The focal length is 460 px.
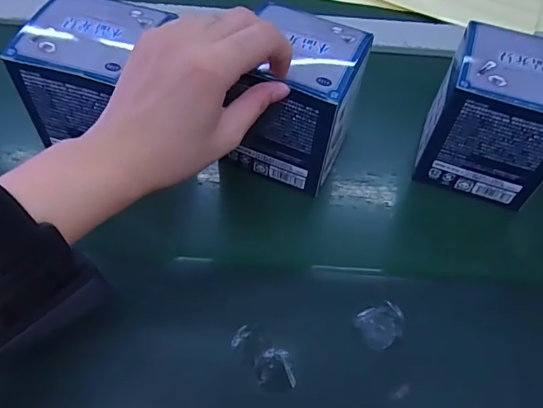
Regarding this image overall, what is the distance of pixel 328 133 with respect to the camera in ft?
0.95

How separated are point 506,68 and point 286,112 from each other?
0.14m

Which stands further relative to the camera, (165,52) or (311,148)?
(311,148)

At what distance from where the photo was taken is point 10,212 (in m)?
0.19

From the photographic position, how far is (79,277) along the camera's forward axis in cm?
23.6

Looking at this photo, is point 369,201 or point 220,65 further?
point 369,201

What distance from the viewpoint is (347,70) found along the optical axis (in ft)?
0.90

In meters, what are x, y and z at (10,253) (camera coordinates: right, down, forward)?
(-0.106, 0.020, 0.185)

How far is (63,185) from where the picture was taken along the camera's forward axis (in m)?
0.21

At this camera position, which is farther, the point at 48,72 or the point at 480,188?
the point at 480,188

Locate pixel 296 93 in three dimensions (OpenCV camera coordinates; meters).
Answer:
(0.015, -0.066, 0.274)

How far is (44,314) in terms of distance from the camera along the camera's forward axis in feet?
0.76

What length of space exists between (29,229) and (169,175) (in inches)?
2.73

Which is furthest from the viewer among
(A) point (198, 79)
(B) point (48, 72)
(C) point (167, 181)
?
(B) point (48, 72)

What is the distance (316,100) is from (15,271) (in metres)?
0.18

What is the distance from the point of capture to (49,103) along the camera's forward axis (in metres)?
0.29

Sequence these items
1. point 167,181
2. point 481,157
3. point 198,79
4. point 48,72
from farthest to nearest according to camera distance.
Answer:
point 481,157 > point 48,72 > point 167,181 > point 198,79

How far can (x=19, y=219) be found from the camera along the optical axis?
19.1 centimetres

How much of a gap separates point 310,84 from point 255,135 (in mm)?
59

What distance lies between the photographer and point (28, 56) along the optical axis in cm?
27.4

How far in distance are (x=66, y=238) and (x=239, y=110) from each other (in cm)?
10.9

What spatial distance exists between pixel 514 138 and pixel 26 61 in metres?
0.31

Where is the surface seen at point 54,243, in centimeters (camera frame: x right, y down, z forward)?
(-9.7, 1.8, 20.3)
